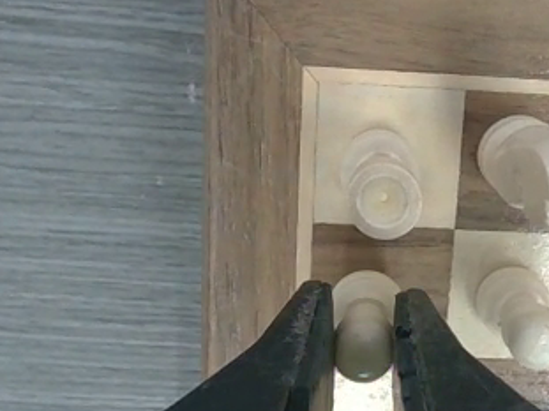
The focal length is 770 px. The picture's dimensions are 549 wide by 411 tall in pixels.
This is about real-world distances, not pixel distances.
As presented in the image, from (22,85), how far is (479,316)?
12.0 centimetres

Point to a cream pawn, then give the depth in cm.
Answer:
[364, 346], 13.8 cm

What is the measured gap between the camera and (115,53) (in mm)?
186

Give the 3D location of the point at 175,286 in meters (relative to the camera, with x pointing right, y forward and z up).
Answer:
(-0.024, 0.198, -0.021)

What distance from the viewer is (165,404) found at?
0.21m

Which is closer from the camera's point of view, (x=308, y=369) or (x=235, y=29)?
(x=308, y=369)

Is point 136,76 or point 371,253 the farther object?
point 136,76

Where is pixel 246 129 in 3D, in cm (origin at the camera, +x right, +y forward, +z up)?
(-0.5, 16.2, 1.6)

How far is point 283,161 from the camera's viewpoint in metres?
0.16

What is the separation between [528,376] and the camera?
0.17m

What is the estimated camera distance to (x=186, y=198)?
193 mm

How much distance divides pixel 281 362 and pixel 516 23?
0.297ft

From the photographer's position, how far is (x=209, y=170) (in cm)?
16.6

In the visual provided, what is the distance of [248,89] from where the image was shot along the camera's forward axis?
16.0 centimetres

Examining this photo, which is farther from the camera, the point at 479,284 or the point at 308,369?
the point at 479,284

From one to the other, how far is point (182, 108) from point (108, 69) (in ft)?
0.06

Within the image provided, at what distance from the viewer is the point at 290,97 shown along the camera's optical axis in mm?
160
